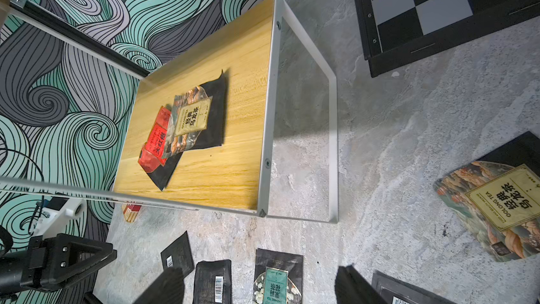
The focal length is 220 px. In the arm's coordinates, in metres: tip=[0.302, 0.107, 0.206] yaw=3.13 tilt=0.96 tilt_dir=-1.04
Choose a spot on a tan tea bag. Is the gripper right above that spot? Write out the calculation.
Tan tea bag: pixel (506, 205)
Where the gripper would land: (361, 249)
Gap right in the image ≈ 0.125 m
Gap up in the image ≈ 0.040 m
Image right, in the arm's axes = (cos(yaw), sin(yaw)) = (cos(3.13), sin(3.13)) = (-1.000, 0.012)
Image up, in the arm's axes = (-sin(yaw), cos(yaw)) = (-0.012, -1.000)
Move = gap right × image right + gap up × image up = 0.125 × (-1.000, 0.012) + 0.040 × (-0.012, -1.000) = (-0.125, -0.038) m
New position = tip + move = (0.302, 0.107) + (-0.125, -0.038) = (0.177, 0.069) m
Distance to move = √((-0.125)² + (-0.038)²) = 0.131 m
Lined up (within 0.02 m)? 0.131 ≥ 0.02, so no
